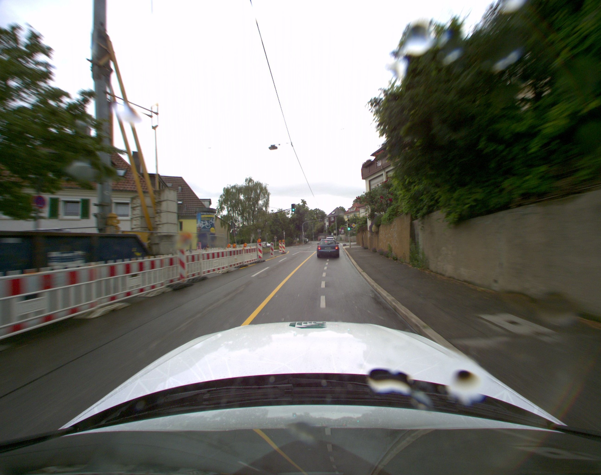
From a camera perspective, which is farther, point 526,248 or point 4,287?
point 526,248

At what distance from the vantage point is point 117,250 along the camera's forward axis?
5.93m

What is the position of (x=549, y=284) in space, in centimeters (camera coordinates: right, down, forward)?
(430, 84, 396)

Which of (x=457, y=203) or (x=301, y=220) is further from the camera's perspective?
(x=301, y=220)

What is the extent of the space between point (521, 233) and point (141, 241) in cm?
951

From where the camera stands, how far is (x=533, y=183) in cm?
440

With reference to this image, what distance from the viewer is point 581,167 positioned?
3.68 meters

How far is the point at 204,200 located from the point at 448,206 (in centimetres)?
3136

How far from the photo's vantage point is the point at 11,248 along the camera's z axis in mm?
3829

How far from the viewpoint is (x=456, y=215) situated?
247 inches

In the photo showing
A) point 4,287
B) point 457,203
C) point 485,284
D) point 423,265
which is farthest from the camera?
point 423,265

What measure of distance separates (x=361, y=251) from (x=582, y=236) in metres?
17.7

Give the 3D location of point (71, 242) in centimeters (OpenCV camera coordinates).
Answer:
(-502, 14, 483)

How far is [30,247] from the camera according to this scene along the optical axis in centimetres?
409

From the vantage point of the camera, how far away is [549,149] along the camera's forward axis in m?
4.22

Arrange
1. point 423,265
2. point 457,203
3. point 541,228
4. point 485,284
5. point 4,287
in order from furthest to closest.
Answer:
1. point 423,265
2. point 457,203
3. point 485,284
4. point 541,228
5. point 4,287

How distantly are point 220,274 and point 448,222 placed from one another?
9.28 m

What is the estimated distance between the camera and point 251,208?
35.4 metres

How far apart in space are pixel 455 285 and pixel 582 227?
2.85m

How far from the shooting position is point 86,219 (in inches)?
646

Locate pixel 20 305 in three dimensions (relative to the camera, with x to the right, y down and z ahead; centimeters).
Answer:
(-448, 107, 354)

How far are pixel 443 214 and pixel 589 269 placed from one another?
3919 millimetres

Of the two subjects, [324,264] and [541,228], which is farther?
[324,264]
